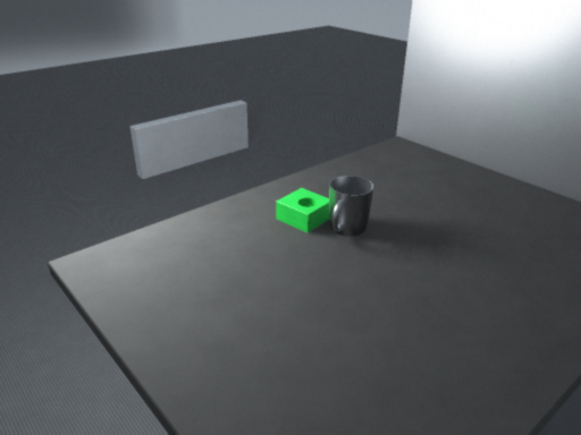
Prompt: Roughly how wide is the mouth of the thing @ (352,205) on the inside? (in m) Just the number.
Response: 0.08

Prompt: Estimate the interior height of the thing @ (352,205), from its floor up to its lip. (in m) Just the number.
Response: 0.09

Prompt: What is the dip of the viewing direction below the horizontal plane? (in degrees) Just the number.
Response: 30

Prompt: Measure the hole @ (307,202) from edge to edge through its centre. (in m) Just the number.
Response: 0.04

